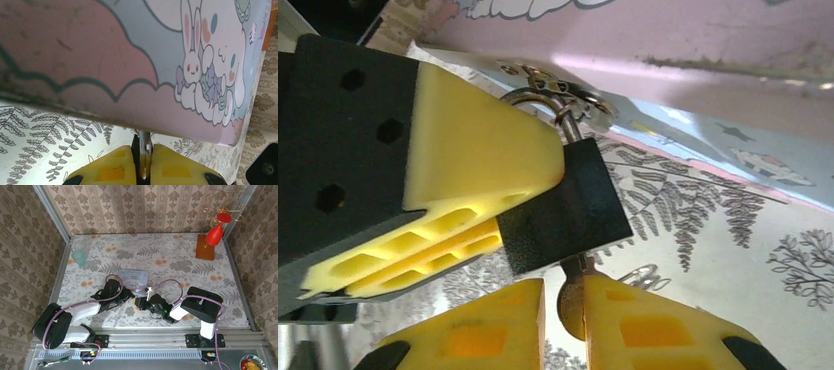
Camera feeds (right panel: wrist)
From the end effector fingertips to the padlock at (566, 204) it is 2 centimetres.
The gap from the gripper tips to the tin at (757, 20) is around 7 centimetres.
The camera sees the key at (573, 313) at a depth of 10 centimetres.
